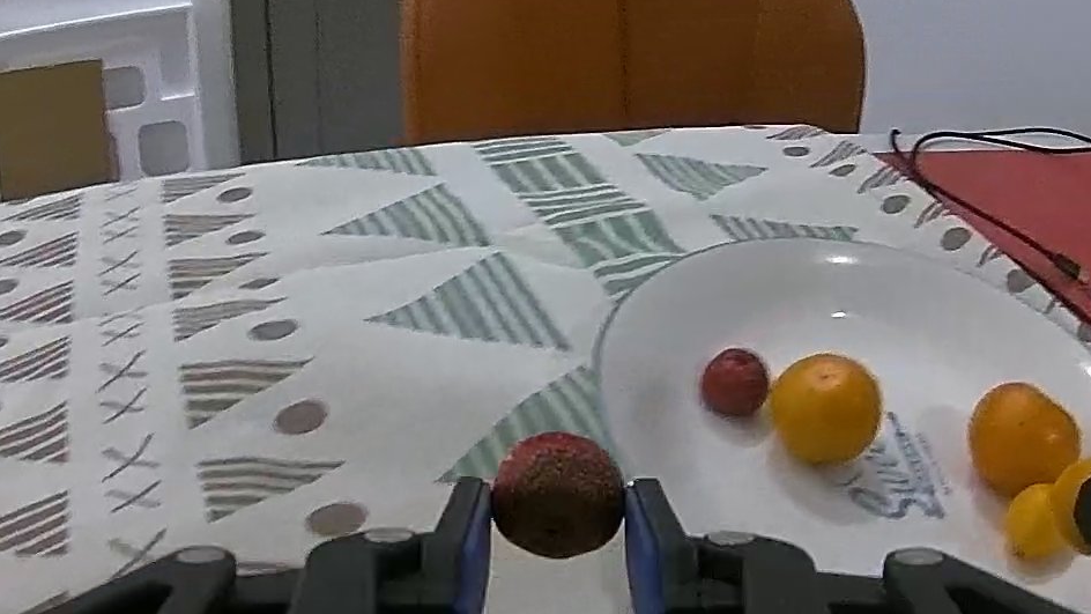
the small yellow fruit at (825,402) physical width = 4 cm.
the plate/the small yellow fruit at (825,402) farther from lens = The plate.
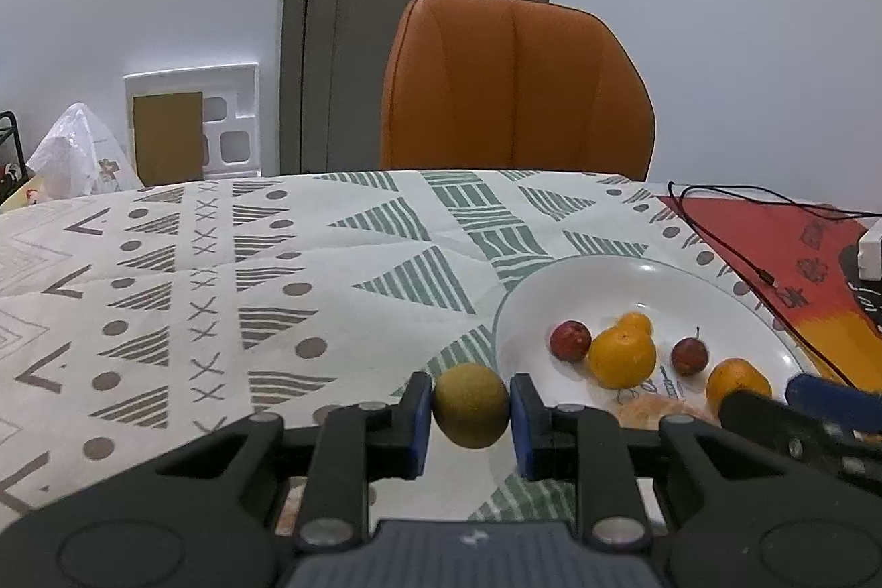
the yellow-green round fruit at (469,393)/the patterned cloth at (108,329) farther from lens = The patterned cloth.
